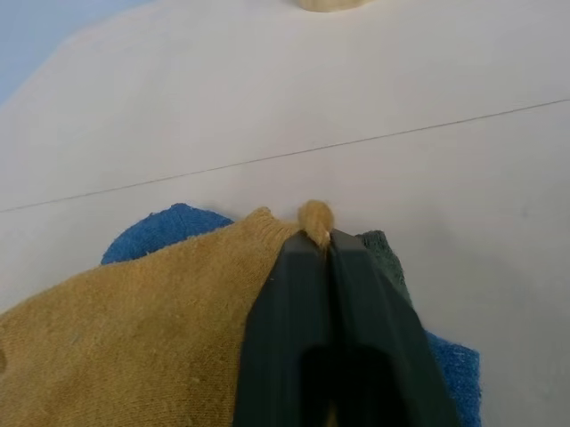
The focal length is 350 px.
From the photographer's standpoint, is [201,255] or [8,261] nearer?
[201,255]

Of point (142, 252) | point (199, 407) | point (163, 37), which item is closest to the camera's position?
point (199, 407)

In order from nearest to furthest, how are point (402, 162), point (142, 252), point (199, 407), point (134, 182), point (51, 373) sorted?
point (199, 407) < point (51, 373) < point (142, 252) < point (402, 162) < point (134, 182)

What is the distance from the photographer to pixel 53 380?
100 mm

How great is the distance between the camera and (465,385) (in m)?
0.09

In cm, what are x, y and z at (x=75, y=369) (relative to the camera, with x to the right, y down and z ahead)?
(-6.1, 4.4, 10.0)

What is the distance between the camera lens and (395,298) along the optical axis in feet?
0.22

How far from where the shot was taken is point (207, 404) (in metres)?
0.08

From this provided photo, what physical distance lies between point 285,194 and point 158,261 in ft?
0.25

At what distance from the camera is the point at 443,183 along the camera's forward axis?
0.15 meters

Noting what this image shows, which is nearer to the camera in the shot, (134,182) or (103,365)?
(103,365)

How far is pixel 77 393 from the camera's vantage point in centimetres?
9.4

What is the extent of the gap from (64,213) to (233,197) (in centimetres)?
12.2

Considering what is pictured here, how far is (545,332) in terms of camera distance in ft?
0.35

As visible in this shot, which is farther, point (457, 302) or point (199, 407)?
point (457, 302)

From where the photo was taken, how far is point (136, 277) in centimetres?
11.8

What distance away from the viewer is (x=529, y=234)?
128mm

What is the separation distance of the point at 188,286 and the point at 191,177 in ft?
0.38

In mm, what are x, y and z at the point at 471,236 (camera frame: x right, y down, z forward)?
(71, 8, 133)

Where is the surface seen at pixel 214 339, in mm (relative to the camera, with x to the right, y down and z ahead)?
(-19, 33, 92)

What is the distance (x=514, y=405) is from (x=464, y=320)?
2.6cm

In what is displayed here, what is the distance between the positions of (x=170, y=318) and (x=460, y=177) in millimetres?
131

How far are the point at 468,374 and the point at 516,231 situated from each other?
0.204ft
